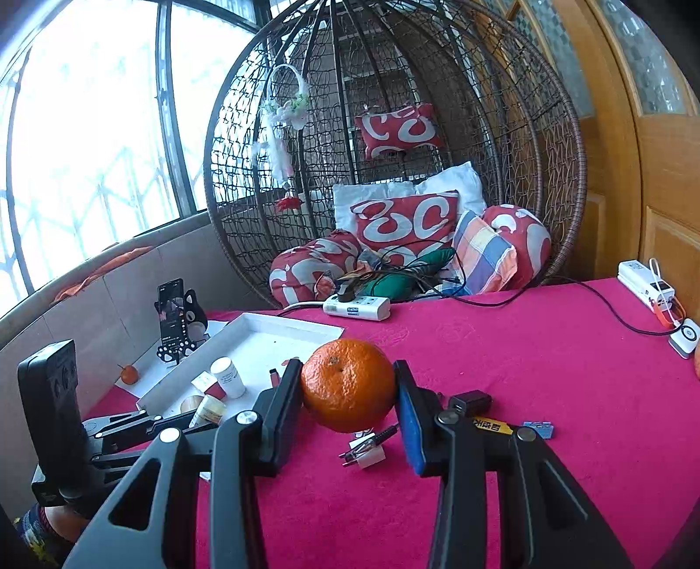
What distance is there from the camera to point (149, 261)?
0.580 metres

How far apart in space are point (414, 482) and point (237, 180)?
84.5 centimetres

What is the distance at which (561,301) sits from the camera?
37.1 centimetres

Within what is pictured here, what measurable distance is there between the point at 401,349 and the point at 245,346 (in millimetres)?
296

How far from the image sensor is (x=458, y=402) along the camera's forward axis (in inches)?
9.75

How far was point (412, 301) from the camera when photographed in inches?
22.19

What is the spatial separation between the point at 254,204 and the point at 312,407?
0.827 metres

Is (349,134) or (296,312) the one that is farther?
(349,134)

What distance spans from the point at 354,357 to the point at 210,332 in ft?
1.932

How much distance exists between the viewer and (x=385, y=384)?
0.095 metres

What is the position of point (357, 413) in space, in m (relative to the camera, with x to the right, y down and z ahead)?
(0.004, 0.042, 0.090)

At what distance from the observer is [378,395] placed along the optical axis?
9.3cm

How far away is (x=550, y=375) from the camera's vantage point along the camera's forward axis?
25.9 centimetres

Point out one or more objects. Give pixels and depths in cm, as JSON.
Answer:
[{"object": "tray", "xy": [289, 326], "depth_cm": 48.4}]

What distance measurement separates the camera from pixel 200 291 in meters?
0.753

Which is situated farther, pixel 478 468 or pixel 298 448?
pixel 298 448

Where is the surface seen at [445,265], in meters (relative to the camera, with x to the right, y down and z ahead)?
(0.273, -0.086, 0.717)

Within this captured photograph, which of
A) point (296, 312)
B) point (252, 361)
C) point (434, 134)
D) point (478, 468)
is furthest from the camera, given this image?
point (434, 134)
